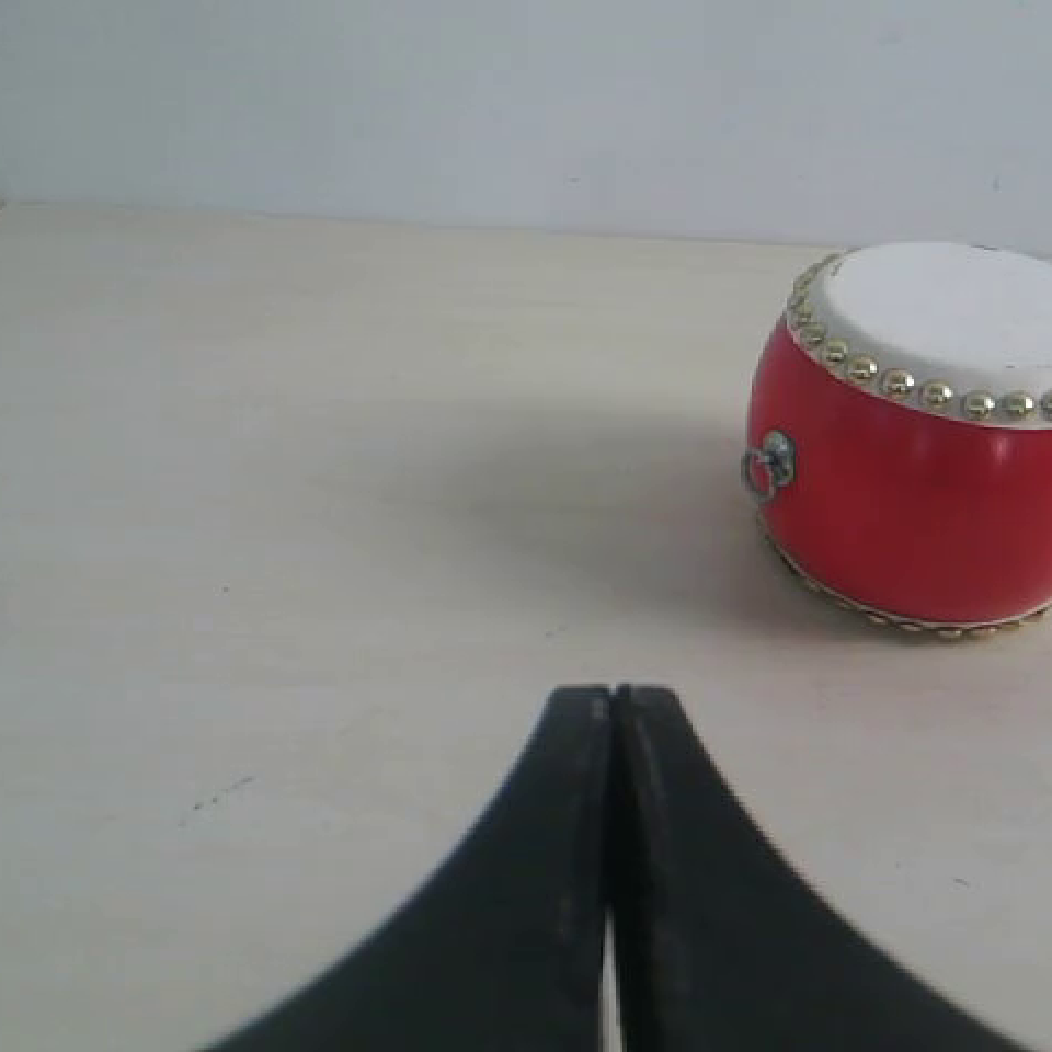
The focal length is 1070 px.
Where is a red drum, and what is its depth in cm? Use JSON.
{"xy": [950, 415], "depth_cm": 33.2}
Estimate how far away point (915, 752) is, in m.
0.349
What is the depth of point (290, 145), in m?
0.661
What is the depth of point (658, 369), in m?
0.550
